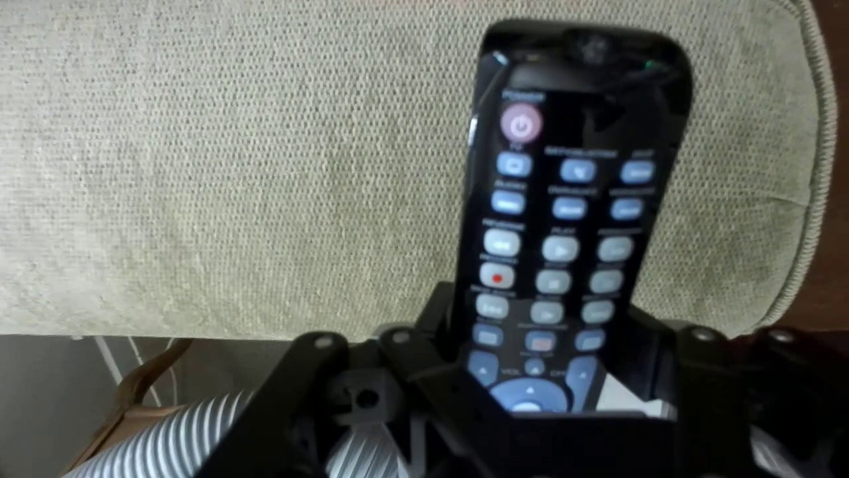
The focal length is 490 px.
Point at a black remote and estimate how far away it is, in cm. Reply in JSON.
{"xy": [585, 87], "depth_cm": 10.2}
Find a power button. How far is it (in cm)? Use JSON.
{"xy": [520, 117], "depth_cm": 10.7}
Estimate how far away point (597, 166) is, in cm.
10.9
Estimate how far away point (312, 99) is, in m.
0.237
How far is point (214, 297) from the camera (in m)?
0.292
